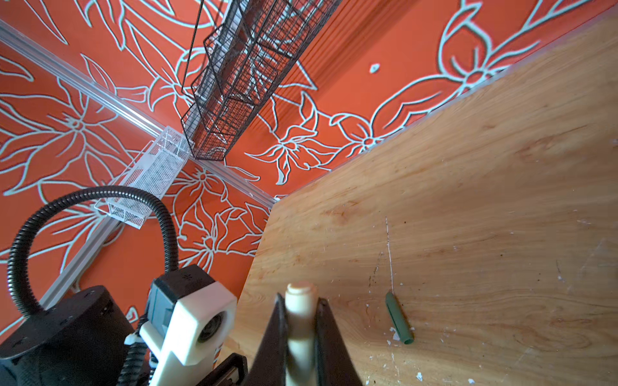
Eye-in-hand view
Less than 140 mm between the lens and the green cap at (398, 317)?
No.

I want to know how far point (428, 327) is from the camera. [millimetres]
255 mm.

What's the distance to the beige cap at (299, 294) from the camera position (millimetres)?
81 mm.

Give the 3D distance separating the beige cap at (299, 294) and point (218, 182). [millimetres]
828 mm.

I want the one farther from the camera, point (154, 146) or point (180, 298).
Point (154, 146).

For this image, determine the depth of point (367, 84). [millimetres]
454 mm.

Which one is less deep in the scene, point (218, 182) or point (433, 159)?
Point (433, 159).

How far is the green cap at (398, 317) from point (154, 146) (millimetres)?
674 mm.

